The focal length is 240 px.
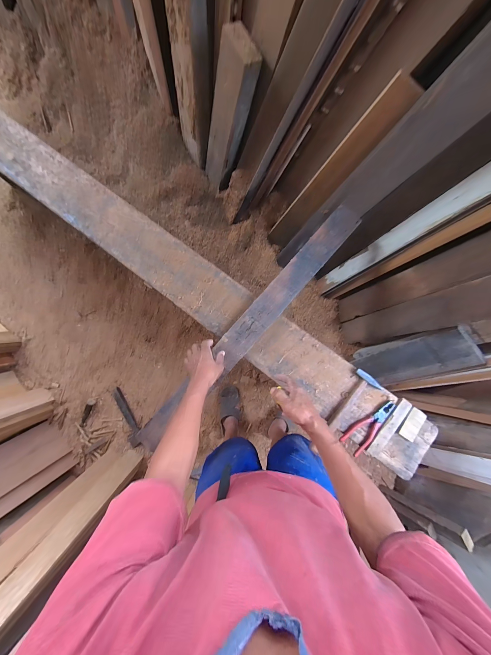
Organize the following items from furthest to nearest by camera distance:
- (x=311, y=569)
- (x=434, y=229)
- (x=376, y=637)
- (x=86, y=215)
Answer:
(x=86, y=215) → (x=434, y=229) → (x=311, y=569) → (x=376, y=637)

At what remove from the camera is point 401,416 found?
72.7cm

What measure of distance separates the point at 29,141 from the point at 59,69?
0.862 m

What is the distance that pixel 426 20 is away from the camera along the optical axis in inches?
19.47

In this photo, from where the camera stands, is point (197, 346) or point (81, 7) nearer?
point (197, 346)

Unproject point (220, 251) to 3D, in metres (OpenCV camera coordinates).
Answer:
(-0.125, -0.383, 1.208)

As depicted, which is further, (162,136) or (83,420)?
(83,420)

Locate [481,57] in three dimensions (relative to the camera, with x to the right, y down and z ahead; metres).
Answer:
(0.426, -0.487, 0.433)

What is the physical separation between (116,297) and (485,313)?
166.6 cm

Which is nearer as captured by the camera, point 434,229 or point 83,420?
point 434,229

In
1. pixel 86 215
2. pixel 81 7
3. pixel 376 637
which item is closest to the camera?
pixel 376 637

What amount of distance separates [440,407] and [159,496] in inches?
43.89

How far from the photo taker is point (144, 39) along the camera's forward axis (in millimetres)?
934

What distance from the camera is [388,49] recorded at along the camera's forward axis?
559 mm

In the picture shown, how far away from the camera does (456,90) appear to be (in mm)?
477

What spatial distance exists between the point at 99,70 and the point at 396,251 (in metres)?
1.585

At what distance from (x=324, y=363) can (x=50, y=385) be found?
1535 millimetres

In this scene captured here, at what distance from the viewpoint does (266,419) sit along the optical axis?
1.328 metres

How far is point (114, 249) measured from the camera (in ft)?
2.687

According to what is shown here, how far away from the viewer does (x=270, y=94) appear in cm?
76.4

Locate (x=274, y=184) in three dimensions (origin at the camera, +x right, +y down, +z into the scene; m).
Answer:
(0.125, -0.611, 1.025)

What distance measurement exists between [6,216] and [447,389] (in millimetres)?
2625

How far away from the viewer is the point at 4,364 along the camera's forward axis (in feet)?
4.460
